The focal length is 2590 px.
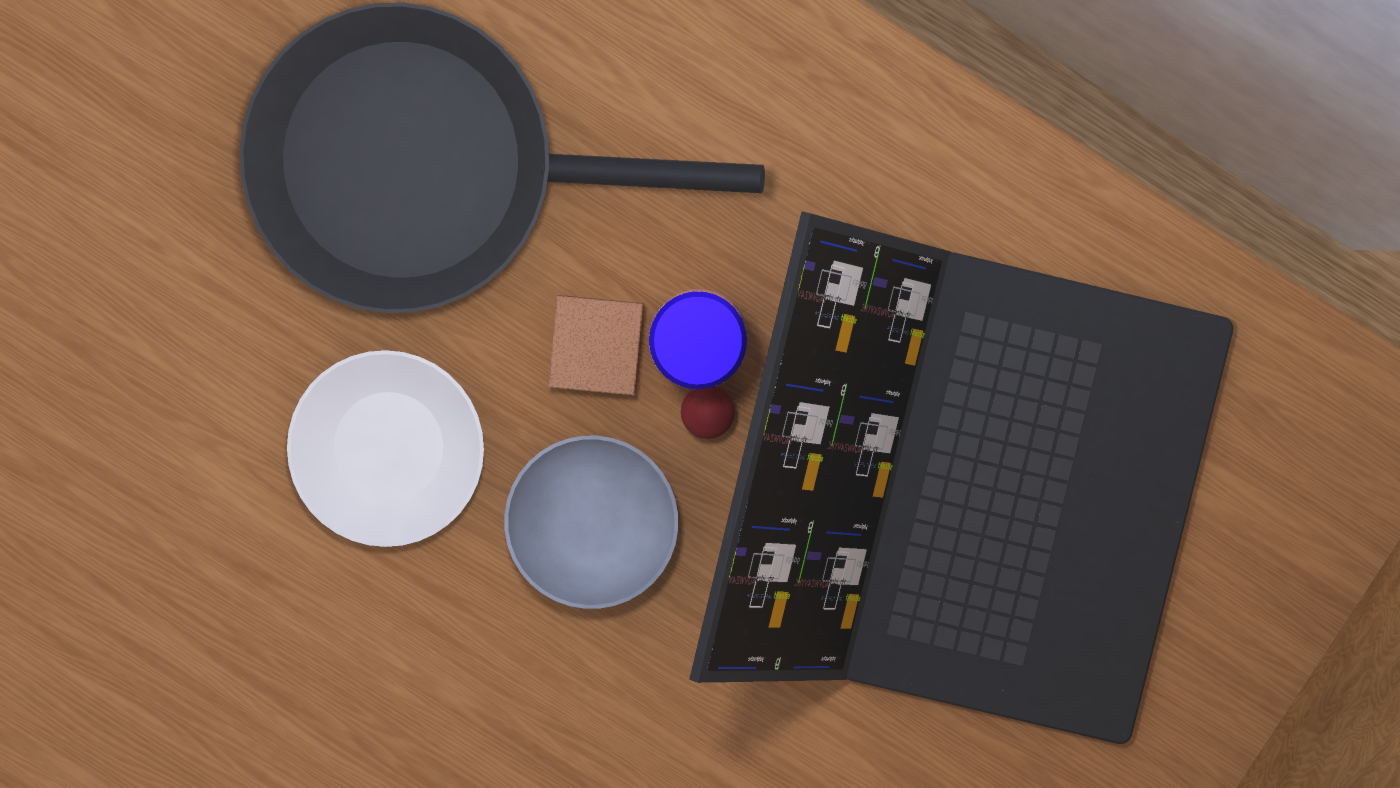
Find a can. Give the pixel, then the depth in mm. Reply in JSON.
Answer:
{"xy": [698, 339], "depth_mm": 1950}

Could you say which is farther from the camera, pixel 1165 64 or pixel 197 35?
pixel 1165 64

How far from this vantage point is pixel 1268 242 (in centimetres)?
290.1

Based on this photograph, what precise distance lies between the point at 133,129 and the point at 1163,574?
889 mm

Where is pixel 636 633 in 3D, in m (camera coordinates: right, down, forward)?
(-0.051, 0.192, 2.073)

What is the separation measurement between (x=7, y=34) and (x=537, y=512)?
56.3cm

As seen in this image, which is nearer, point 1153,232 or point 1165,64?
point 1153,232

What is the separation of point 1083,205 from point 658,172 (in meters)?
0.34

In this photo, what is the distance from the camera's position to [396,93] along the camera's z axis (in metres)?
2.04

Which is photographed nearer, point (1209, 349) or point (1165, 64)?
point (1209, 349)

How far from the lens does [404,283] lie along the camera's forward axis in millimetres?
2045

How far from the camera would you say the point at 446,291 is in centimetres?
202.4

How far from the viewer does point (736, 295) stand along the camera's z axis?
2.06 m

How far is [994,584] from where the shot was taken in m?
2.06

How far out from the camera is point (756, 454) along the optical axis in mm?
1880

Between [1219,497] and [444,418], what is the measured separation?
620 millimetres

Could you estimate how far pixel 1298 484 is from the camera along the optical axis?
81.31 inches

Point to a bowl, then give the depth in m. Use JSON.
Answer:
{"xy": [591, 522], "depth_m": 2.064}

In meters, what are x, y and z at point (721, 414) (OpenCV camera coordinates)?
(0.017, 0.016, 2.023)
